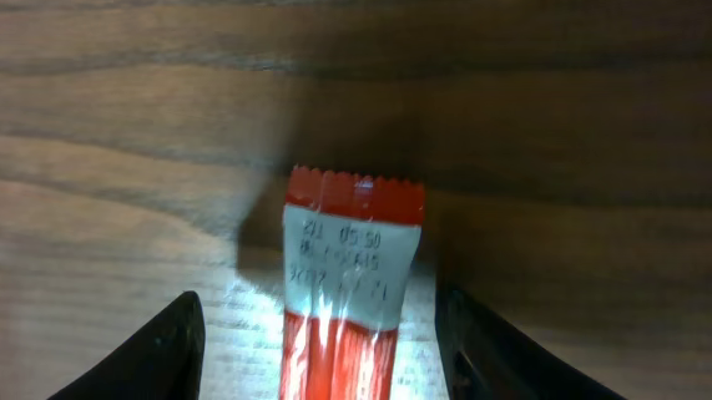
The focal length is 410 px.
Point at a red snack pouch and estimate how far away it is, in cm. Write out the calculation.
Location: (353, 218)
Opposite edges: (284, 283), (403, 297)
Span in pixels = √((403 - 284)² + (297 - 283)²) = 120 px
Actual span ≈ 2.7 cm
Depth = focal length × actual span / span in pixels = 410 × 2.7 / 120 = 9.2 cm
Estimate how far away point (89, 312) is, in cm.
12.4
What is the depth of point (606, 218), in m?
0.088
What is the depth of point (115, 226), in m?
0.116
